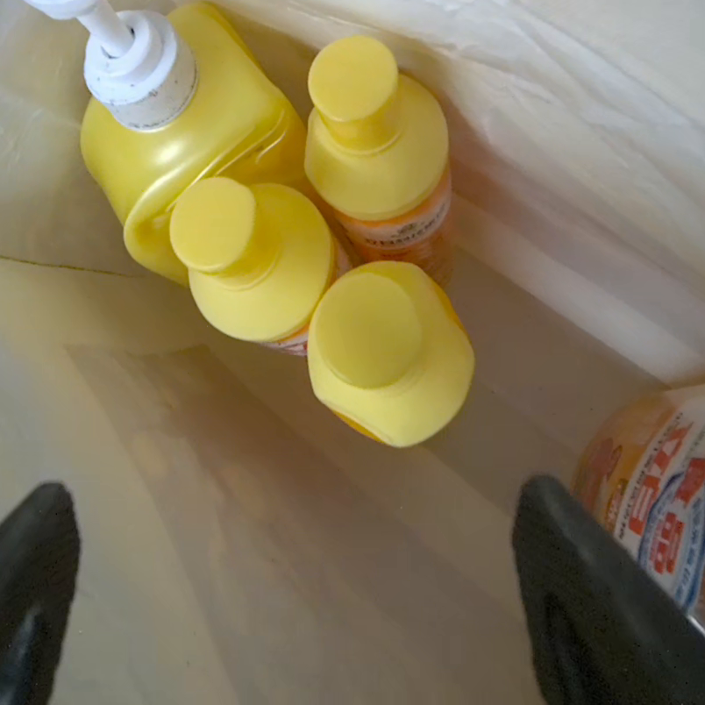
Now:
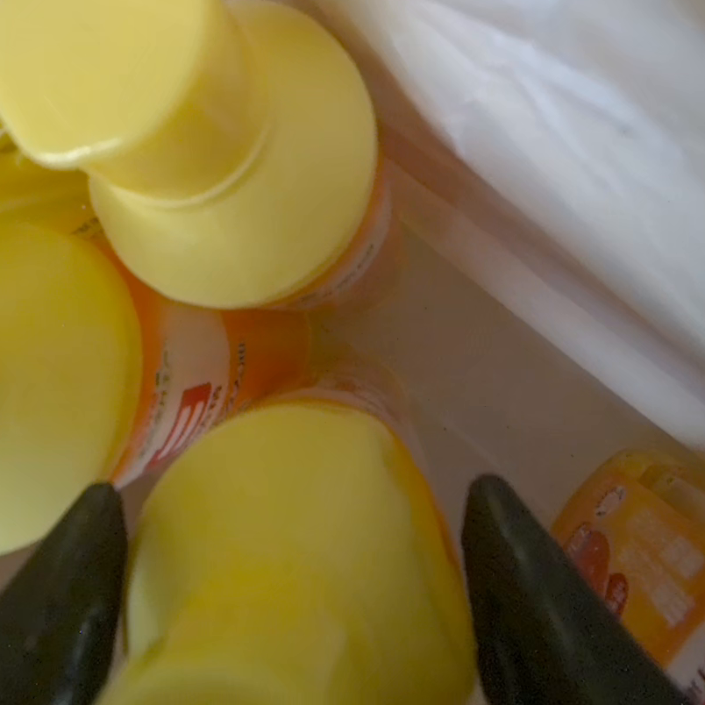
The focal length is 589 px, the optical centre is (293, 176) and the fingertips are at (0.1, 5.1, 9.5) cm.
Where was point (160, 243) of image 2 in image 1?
[349, 176]
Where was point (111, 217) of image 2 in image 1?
[324, 169]
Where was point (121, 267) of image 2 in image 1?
[315, 206]
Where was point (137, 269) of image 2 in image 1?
[331, 199]
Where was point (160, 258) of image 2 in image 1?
[347, 186]
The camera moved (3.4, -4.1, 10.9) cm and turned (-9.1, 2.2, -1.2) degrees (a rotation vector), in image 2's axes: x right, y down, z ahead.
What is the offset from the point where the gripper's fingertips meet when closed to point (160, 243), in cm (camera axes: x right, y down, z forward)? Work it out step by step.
In image 1: (349, 176)
Lens distortion: small
With the camera's turn undone = (349, 176) rotated by (9.1, -2.2, 1.2) degrees = (328, 83)
Shift in x = 328 - 160 = 168 px
Pixels from centre = 328 - 293 = 35 px
Depth = (focal length × move right - pixels from centre × move ahead) / shift = (589 × 3.4 - 35 × 10.9) / 168 = (2002.6 - 381.5) / 168 = 1621.1 / 168 = 9.6 cm
Right of the camera = (x - centre x) × depth / focal length = (160 - 293) × 9.6 / 589 = -2.2 cm
Down from the camera = (y - centre y) × depth / focal length = (243 - 176) × 9.6 / 589 = 1.1 cm
From the fingertips = (right, down, depth) - fingertips = (-2.2, 1.1, 9.6) - (0.1, 5.1, 9.5) = (-2.3, -4.0, 0.1) cm
Between the fingers? no
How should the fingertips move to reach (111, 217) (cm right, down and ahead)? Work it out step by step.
In image 1: (324, 169)
Lens distortion: small
With the camera's turn undone = (324, 169) rotated by (9.1, -2.2, 1.2) degrees = (303, 75)
Shift in x = 303 - 111 = 192 px
Pixels from centre = 303 - 293 = 10 px
Depth = (focal length × move right - pixels from centre × move ahead) / shift = (589 × 3.4 - 10 × 10.9) / 192 = (2002.6 - 109) / 192 = 1893.6 / 192 = 9.9 cm
Right of the camera = (x - centre x) × depth / focal length = (111 - 293) × 9.9 / 589 = -3.1 cm
Down from the camera = (y - centre y) × depth / focal length = (217 - 176) × 9.9 / 589 = 0.7 cm
From the fingertips = (right, down, depth) - fingertips = (-3.1, 0.7, 9.9) - (0.1, 5.1, 9.5) = (-3.2, -4.4, 0.4) cm
Between the fingers? no
